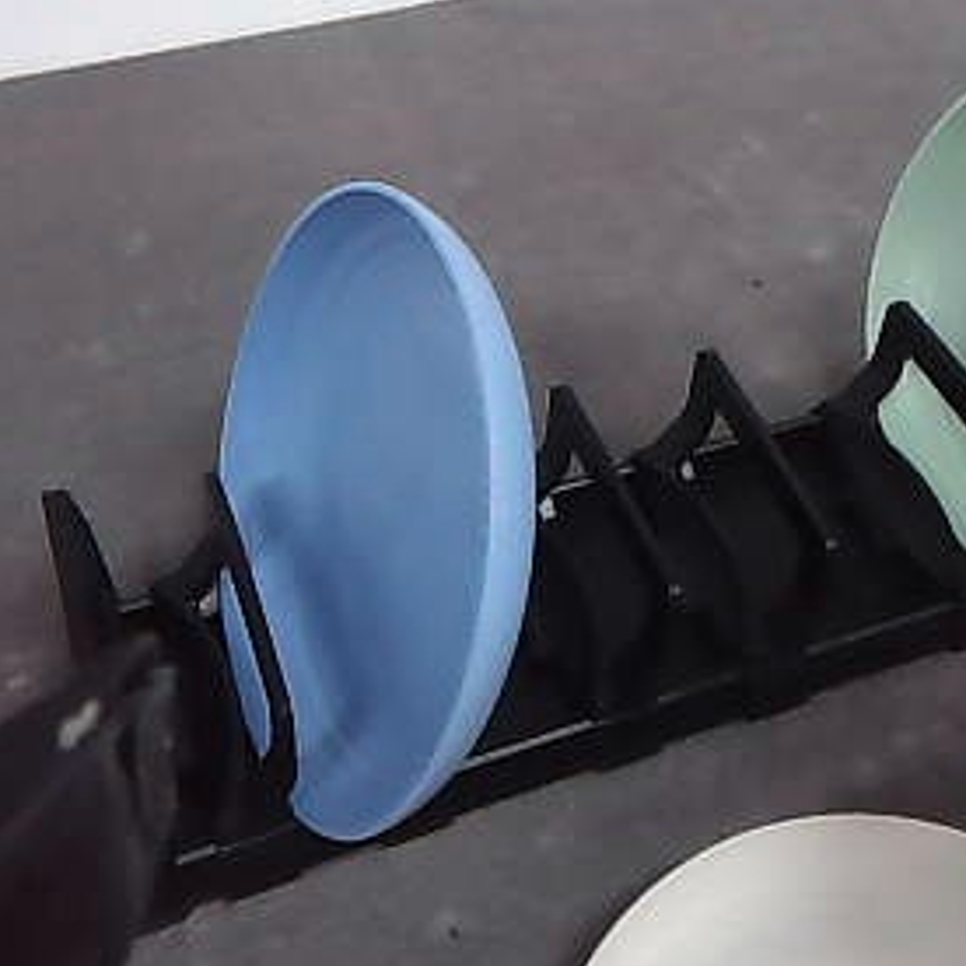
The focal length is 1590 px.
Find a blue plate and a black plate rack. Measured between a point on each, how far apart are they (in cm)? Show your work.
Blue plate: at (379, 425), depth ≈ 51.9 cm
Black plate rack: at (729, 568), depth ≈ 57.6 cm
Difference across the image ≈ 13.0 cm
Depth difference = 57.6 - 51.9 = 5.7 cm
Straight-line distance = √(difference across the image² + depth difference²) = √(13.0² + 5.7²) = 14.2 cm
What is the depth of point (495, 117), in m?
0.827
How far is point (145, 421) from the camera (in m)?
0.650
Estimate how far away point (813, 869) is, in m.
0.508
